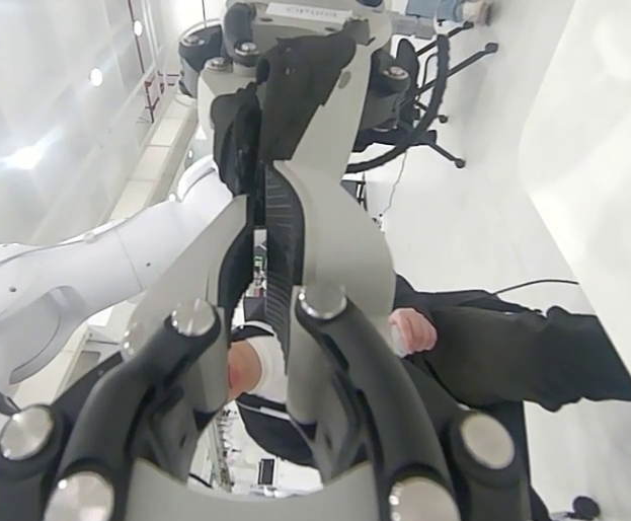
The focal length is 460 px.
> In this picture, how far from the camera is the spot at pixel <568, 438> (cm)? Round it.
160 centimeters
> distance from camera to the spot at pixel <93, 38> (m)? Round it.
4.57 meters
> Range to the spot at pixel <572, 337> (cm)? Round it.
82 centimeters
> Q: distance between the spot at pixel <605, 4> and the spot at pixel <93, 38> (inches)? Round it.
219 inches
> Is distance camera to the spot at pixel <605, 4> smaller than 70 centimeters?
Yes
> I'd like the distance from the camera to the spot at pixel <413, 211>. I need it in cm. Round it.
357 centimeters
